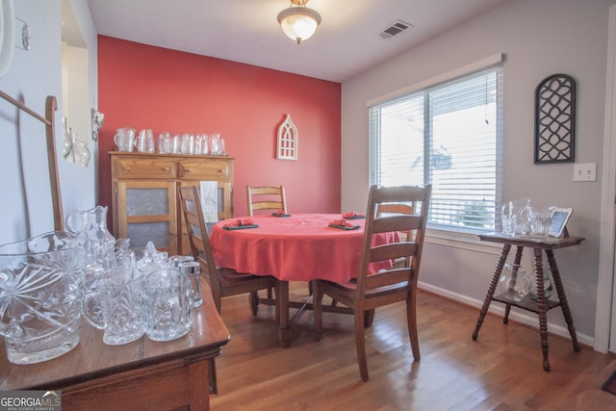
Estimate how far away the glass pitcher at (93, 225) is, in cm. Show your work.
Endpoints: (68, 214), (114, 244)
Real size: about 22.3 cm
Apparent size = sqrt((114 - 68)^2 + (244 - 214)^2) = 55 px
Focal length: about 300 px
Depth = focal length * real size / apparent size = 300 * 22.3 / 55 = 121.6 cm
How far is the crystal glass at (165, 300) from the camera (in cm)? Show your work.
Endpoints: (168, 267), (168, 341)
Real size: about 15.7 cm
Apparent size = 341 - 267 = 74 px
Depth = focal length * real size / apparent size = 300 * 15.7 / 74 = 63.6 cm
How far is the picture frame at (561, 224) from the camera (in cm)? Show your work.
Endpoints: (563, 207), (555, 237)
Real size: about 20.2 cm
Apparent size = sqrt((563 - 555)^2 + (237 - 207)^2) = 31 px
Depth = focal length * real size / apparent size = 300 * 20.2 / 31 = 195.5 cm
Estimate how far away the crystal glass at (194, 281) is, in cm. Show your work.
Endpoints: (185, 261), (200, 306)
Real size: about 12.0 cm
Apparent size = sqrt((200 - 185)^2 + (306 - 261)^2) = 47 px
Depth = focal length * real size / apparent size = 300 * 12.0 / 47 = 76.6 cm
